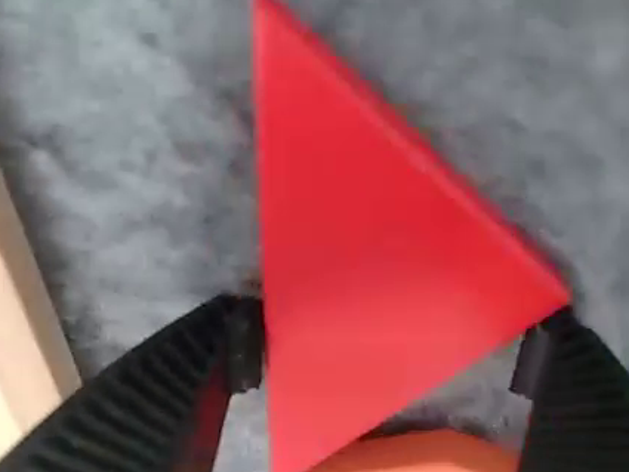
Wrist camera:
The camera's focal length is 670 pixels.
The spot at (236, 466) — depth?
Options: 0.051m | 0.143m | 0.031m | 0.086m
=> 0.143m
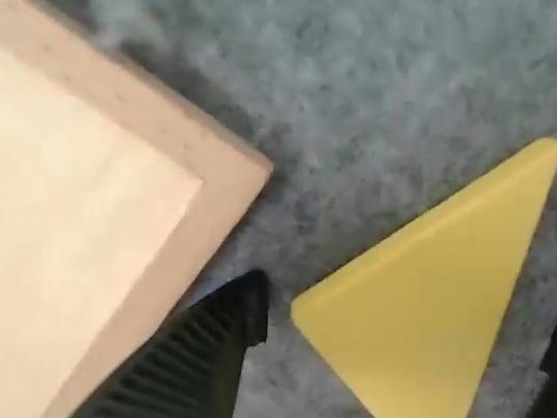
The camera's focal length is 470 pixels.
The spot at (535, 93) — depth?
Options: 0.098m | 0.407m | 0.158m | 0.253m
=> 0.098m
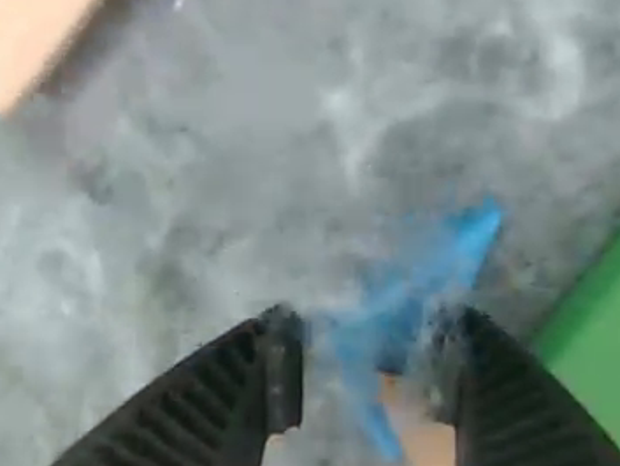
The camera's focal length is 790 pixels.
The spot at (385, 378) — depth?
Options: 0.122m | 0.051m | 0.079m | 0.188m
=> 0.122m
